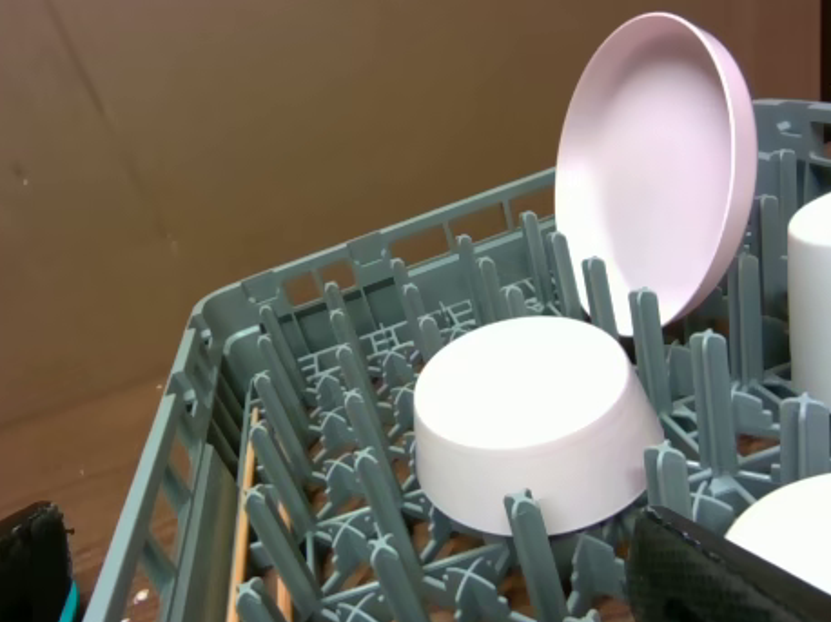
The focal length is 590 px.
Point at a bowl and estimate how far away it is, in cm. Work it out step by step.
Pixel: (530, 405)
Edge pixels: (414, 425), (659, 425)
Span in the image = 659 - 414 = 245 px
Physical span ≈ 10.7 cm
Distance = focal length · physical span / span in the image = 590 · 10.7 / 245 = 25.8 cm
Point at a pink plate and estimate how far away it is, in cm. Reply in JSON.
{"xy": [655, 151], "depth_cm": 36.0}
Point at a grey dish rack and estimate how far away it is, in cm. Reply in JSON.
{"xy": [322, 430], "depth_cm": 40.1}
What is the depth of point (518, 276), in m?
0.49
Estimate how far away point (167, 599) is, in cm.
26.1
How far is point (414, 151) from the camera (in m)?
0.57
